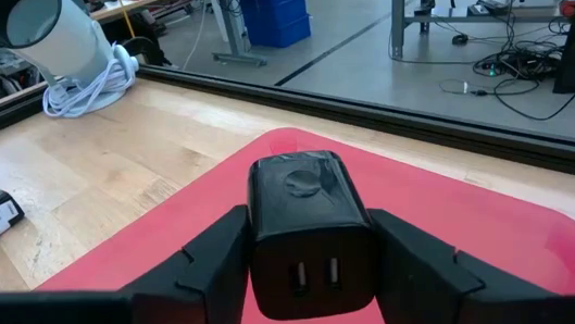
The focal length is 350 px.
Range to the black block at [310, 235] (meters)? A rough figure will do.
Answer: Estimated at 0.08 meters.
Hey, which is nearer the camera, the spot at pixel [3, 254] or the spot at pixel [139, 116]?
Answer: The spot at pixel [3, 254] is in front.
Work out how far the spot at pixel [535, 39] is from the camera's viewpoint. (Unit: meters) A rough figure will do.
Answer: Close to 2.40 meters.
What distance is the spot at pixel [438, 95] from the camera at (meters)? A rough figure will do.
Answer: I'd estimate 2.06 meters.
